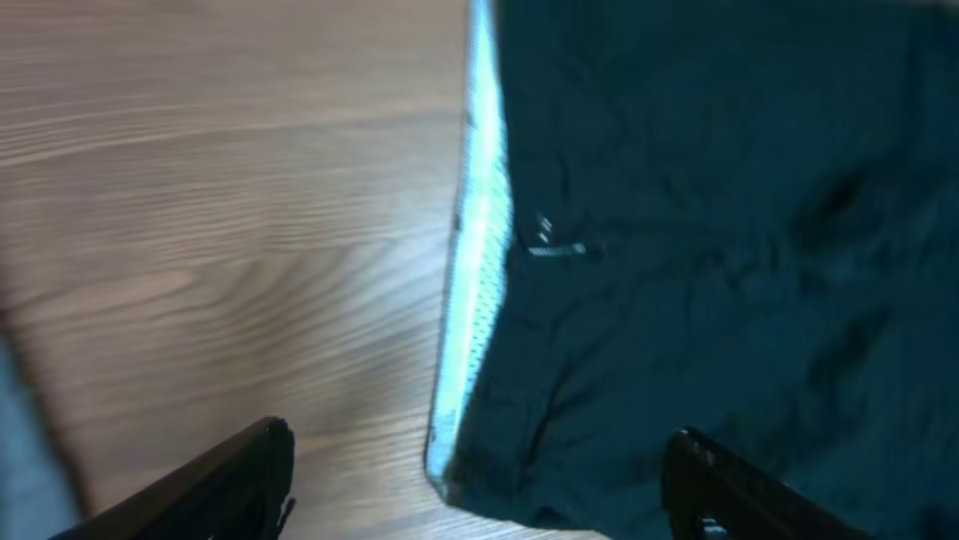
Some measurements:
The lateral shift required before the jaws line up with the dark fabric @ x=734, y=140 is 22cm right.
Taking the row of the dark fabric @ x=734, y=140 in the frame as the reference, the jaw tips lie below it.
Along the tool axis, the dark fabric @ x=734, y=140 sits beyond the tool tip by 35cm.
